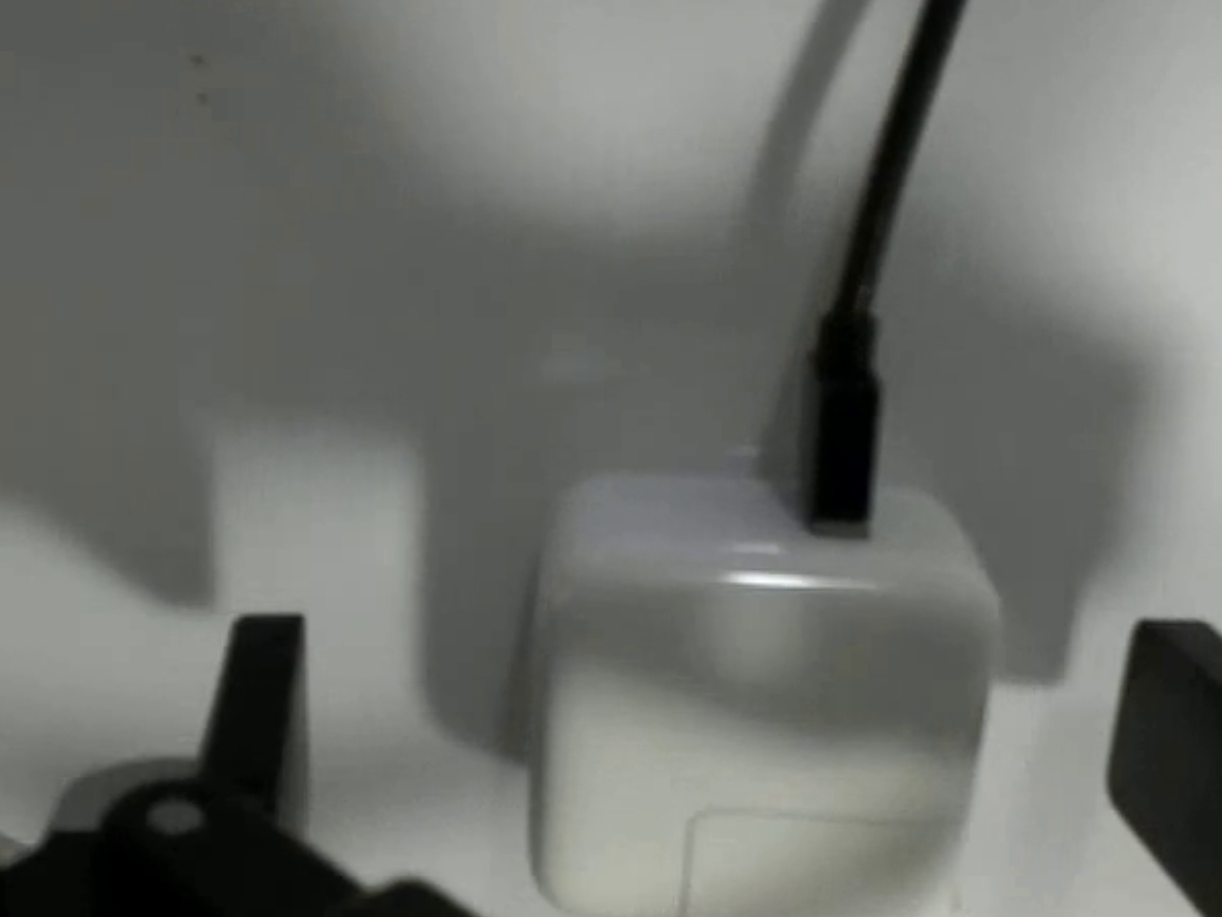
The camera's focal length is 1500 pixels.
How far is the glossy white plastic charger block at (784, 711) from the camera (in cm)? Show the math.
Physical span ≈ 4.6 cm
Edges: (538, 696), (980, 724)
Span in the image = √((980 - 538)² + (724 - 696)²) = 443 px
Depth = focal length · physical span / span in the image = 1500 · 4.6 / 443 = 15.6 cm
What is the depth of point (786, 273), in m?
0.164
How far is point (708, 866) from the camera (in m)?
0.162
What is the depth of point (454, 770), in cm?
19.5
